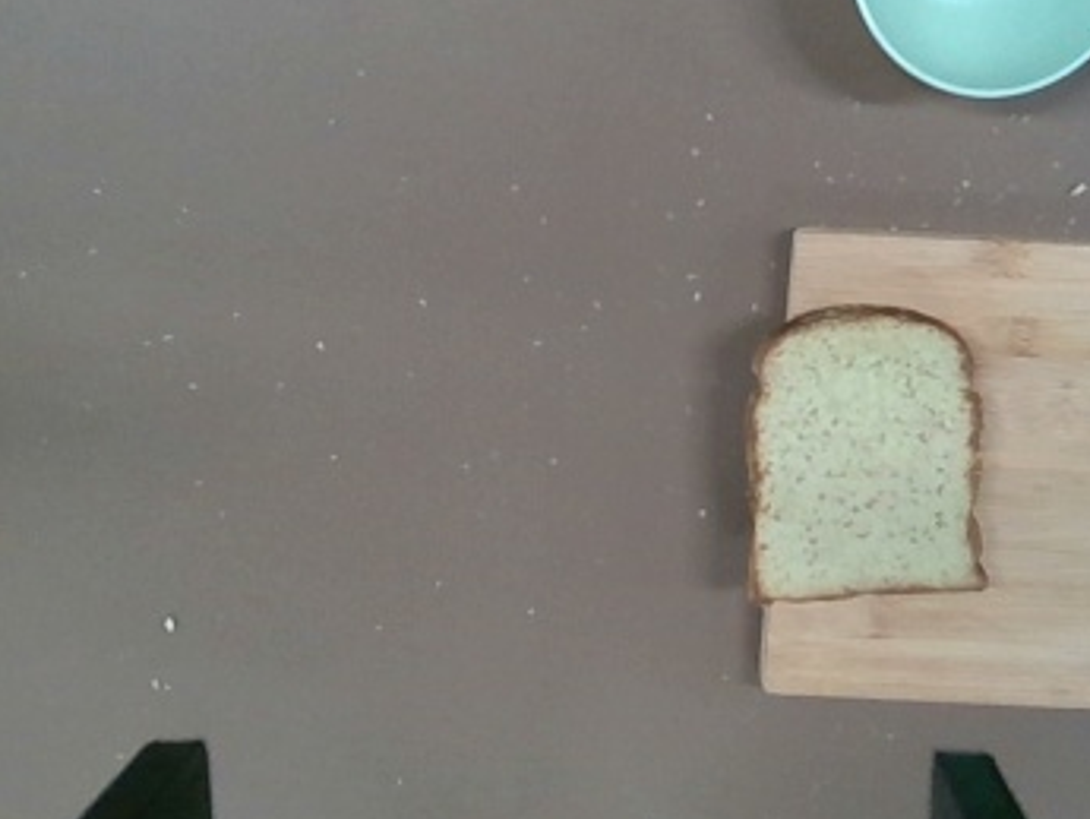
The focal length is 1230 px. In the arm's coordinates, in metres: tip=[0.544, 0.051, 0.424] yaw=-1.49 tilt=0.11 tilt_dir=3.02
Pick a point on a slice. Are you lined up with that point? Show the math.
Slice: pixel (867, 422)
Spot straight below the gripper: (649, 255)
Offset right in the picture: about 0.099 m
Offset up in the picture: about -0.073 m
Picture right, in the arm's axes = (cos(yaw), sin(yaw)) = (cos(-1.49), sin(-1.49)) = (0.081, -0.997)
Picture up, in the arm's axes = (-sin(yaw), cos(yaw)) = (0.997, 0.081)
Move = offset right * picture right + offset up * picture up = 0.099 * (0.081, -0.997) + (-0.073) * (0.997, 0.081) = (-0.065, -0.105) m
Target = tip + move = (0.544, 0.051) + (-0.065, -0.105) = (0.479, -0.054) m
Distance to move = sqrt((-0.065)^2 + (-0.105)^2) = 0.123 m
Lined up (within 0.02 m)? 0.123 >= 0.02, so no
